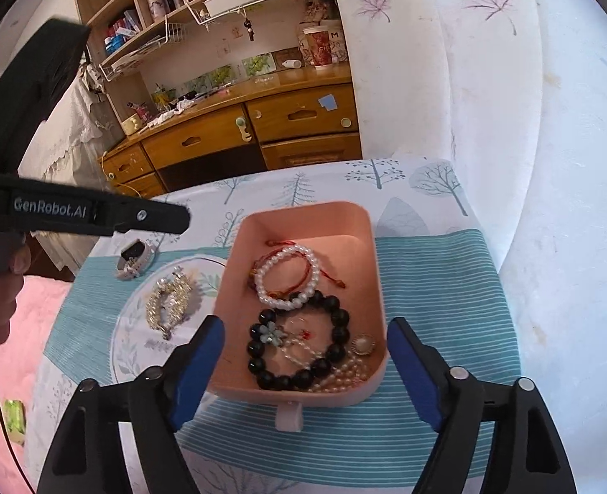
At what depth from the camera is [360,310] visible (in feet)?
0.721

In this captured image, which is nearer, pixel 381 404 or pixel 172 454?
pixel 172 454

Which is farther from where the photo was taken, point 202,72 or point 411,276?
point 202,72

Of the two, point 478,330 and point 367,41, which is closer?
point 478,330

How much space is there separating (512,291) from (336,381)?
0.182 m

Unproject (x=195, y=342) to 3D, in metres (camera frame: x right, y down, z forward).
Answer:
(-0.042, 0.037, 0.090)

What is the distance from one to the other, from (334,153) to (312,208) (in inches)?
25.32

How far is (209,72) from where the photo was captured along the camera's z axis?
1.160 meters

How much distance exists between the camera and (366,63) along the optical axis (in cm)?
37.6

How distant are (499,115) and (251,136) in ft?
2.669

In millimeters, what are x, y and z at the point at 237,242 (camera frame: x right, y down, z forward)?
(-68, -5, 261)

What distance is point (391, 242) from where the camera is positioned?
272 mm

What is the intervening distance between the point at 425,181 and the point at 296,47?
1.182 metres

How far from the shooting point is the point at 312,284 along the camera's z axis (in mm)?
237

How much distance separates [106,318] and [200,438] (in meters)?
0.238

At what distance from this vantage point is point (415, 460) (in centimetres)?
12.5

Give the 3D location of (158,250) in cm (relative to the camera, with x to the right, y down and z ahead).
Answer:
(-22.4, 0.5, 35.5)

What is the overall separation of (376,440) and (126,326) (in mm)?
309

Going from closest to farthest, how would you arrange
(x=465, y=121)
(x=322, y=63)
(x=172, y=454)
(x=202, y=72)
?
(x=172, y=454) < (x=465, y=121) < (x=322, y=63) < (x=202, y=72)

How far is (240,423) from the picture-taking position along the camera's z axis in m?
0.172

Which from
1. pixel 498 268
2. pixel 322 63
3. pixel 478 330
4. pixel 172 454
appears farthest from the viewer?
pixel 322 63

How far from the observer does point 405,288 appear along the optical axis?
230mm

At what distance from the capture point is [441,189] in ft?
1.029
